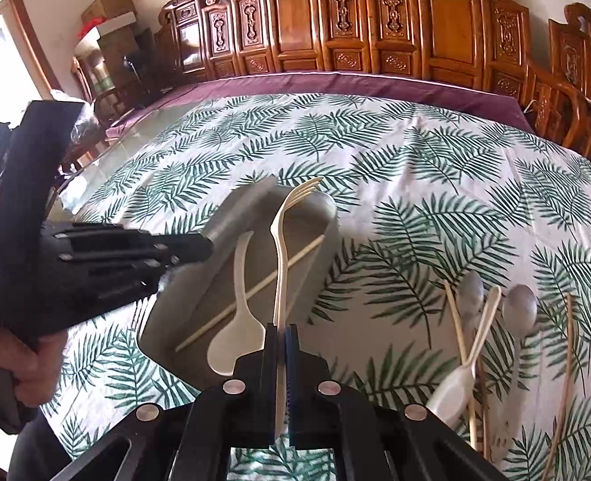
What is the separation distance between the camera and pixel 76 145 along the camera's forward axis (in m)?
1.270

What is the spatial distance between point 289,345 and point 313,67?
1.344 m

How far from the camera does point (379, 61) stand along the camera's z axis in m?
0.978

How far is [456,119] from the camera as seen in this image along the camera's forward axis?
0.450m

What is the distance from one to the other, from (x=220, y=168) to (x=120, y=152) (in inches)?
17.48

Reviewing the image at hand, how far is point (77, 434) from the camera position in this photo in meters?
0.179

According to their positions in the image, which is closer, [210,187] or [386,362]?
[386,362]

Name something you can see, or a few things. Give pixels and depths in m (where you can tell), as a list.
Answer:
- cream plastic fork [282,249]
- wooden chopstick [256,290]: 0.272 m
- tray [238,224]: 0.313 m
- white spoon [238,321]: 0.227 m
- leaf-print tablecloth [417,164]: 0.367 m

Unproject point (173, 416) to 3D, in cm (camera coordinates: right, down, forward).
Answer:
(-3.6, 5.2, 6.4)

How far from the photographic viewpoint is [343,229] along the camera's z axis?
0.308 meters

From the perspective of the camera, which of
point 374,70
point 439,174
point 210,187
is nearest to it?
point 439,174

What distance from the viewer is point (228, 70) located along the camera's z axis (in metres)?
1.321

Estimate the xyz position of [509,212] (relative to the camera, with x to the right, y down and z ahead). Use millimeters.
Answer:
(283, -44, 283)

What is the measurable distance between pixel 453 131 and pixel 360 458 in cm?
52.6

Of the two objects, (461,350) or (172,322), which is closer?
(461,350)

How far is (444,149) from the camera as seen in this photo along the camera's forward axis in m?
0.385

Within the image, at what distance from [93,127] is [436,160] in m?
1.906

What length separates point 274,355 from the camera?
3.88 inches
